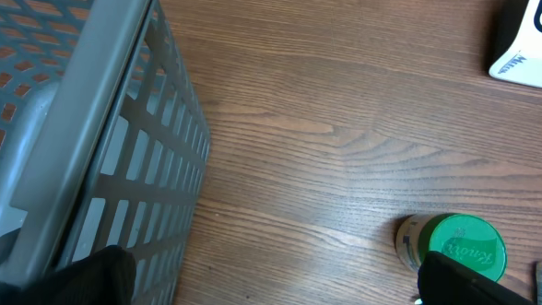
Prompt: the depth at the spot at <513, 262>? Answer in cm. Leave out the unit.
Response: 33

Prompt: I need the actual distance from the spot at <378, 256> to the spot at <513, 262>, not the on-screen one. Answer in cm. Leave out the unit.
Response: 15

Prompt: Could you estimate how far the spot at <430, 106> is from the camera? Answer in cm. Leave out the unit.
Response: 37

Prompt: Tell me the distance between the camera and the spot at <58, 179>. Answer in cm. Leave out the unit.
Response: 8

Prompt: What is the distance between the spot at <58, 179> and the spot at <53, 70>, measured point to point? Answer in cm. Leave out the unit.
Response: 32

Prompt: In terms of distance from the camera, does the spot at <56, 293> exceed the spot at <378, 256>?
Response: No.

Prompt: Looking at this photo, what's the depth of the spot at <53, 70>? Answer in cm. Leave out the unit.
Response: 33

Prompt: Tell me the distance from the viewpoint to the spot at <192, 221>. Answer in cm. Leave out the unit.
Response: 35

